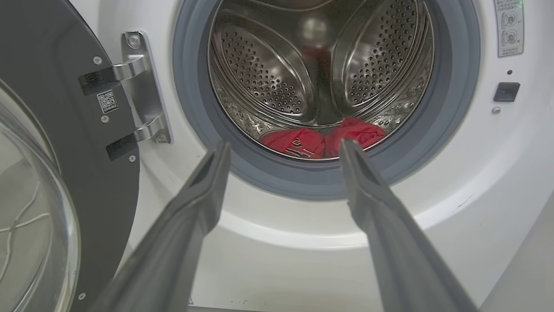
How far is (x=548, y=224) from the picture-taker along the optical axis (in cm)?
71.3

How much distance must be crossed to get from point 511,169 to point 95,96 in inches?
18.45

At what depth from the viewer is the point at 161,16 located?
0.29 m

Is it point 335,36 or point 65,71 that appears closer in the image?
point 65,71

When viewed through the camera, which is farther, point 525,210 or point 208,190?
point 525,210

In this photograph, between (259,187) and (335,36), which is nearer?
(259,187)

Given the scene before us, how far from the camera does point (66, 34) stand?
9.21 inches

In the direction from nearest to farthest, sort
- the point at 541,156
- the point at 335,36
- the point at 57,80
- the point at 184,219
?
1. the point at 184,219
2. the point at 57,80
3. the point at 541,156
4. the point at 335,36

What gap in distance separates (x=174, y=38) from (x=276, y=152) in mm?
242

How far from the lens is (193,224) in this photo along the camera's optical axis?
0.271ft

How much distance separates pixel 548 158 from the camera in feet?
1.01

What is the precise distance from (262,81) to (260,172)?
15.63 inches

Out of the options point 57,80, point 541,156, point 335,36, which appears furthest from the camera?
point 335,36

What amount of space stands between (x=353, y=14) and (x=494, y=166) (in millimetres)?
443

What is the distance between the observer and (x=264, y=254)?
0.47 meters

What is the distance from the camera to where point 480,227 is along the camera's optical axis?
1.245 ft

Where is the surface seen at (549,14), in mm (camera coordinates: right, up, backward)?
(261, 135, -233)

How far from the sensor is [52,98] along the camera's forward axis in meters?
0.24

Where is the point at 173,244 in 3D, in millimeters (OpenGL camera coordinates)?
(-27, -23, -75)

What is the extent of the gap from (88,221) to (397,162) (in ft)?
1.18

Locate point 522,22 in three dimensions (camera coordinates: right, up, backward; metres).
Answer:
(0.244, 0.132, -0.247)

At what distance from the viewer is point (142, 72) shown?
322mm
